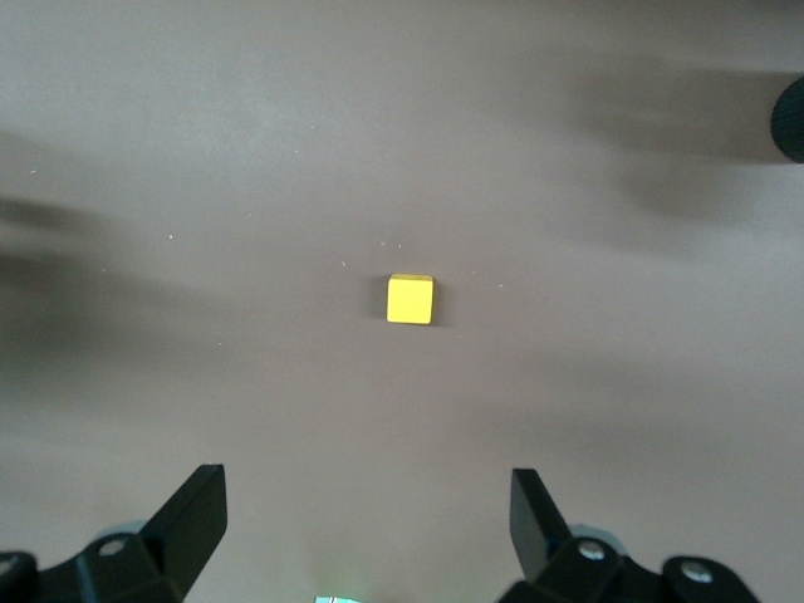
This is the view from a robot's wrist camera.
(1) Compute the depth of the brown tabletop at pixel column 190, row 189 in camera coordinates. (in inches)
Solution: About 23.3 inches.
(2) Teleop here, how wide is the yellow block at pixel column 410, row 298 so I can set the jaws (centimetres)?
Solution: About 4.8 centimetres.
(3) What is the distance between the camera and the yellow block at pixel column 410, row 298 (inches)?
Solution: About 21.6 inches.
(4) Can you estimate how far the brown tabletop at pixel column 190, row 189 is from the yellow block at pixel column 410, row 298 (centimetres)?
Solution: About 30.3 centimetres.
